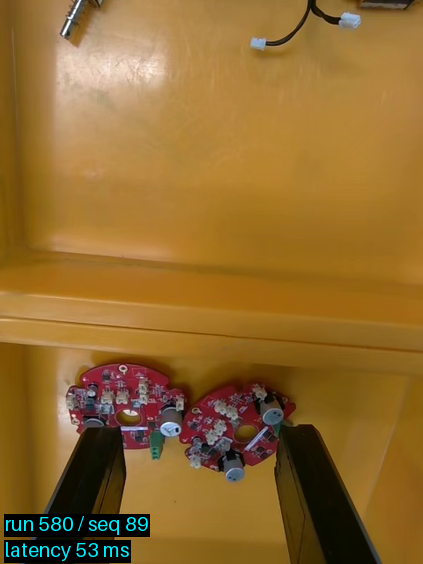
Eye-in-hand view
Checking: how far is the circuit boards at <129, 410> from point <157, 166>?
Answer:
approx. 0.179 meters
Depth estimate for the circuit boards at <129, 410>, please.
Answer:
approx. 0.263 meters
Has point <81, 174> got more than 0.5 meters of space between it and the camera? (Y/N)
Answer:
N
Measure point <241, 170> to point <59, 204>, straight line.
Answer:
approx. 0.122 meters
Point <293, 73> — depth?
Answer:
approx. 0.207 meters
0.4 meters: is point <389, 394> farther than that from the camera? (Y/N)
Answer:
N
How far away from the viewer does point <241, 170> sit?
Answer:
approx. 0.224 meters
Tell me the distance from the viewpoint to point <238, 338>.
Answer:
approx. 0.188 meters
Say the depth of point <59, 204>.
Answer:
approx. 0.229 meters
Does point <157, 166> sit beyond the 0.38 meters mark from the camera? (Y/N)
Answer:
N
